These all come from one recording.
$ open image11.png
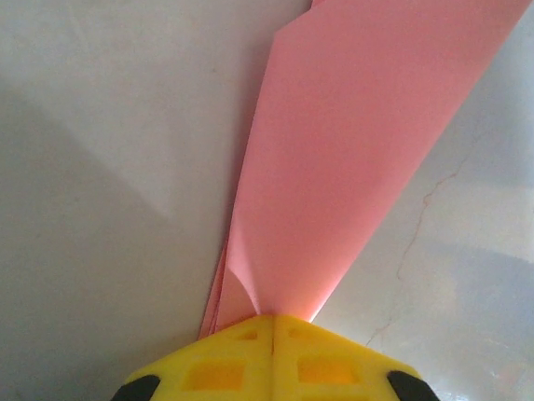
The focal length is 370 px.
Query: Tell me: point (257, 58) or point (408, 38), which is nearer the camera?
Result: point (257, 58)
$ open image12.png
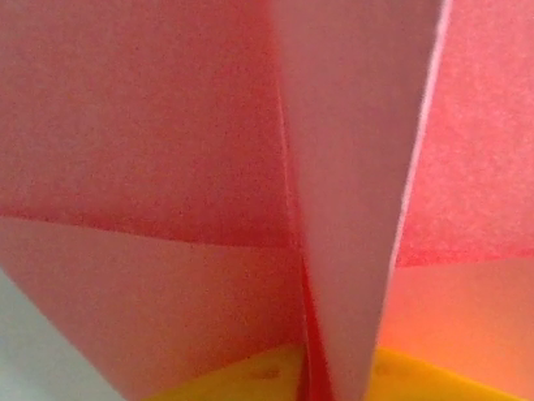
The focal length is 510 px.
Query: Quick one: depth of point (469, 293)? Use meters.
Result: 0.093
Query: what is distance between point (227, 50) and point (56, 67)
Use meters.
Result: 0.028
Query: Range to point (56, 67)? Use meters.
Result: 0.087
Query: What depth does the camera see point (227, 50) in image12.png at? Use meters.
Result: 0.086
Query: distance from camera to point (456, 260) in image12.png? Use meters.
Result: 0.092
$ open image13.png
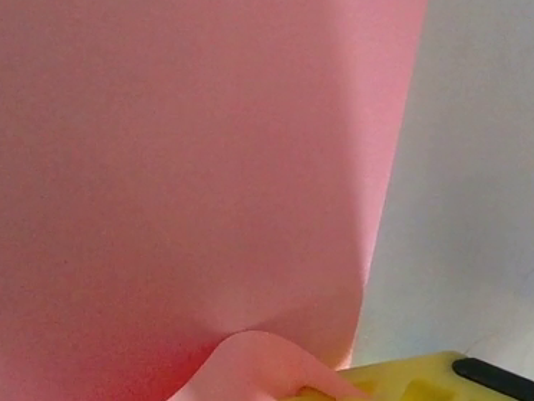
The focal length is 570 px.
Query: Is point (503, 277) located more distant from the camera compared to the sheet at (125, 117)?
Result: Yes.
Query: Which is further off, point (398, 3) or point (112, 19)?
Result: point (398, 3)
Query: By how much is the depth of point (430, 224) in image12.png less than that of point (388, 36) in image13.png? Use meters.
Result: 0.032
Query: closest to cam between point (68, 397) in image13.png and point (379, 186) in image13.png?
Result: point (68, 397) in image13.png
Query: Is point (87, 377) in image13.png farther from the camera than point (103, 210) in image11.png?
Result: Yes.
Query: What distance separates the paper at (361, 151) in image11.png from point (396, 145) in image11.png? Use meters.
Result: 0.017
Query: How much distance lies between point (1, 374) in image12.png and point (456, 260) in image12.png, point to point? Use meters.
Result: 0.099
